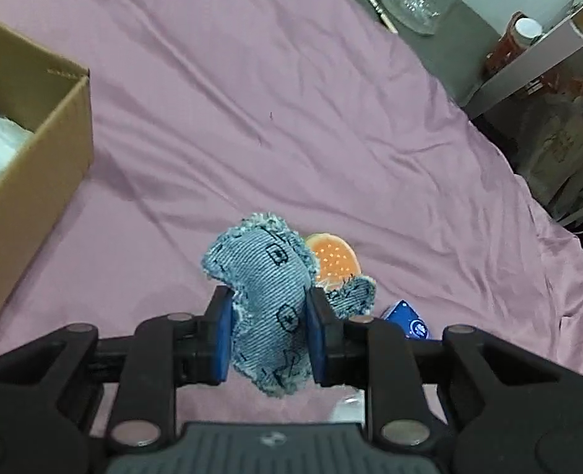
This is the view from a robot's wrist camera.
For this image, determine the depth of the purple sheet near <214, 73>.

0.376 m

Who's farther from the camera here, the point at <354, 18> or the point at <120, 423>?

the point at <354, 18>

Where along the depth axis is the frayed blue denim soft toy near <266, 290>, counting from the camera?

0.143 m

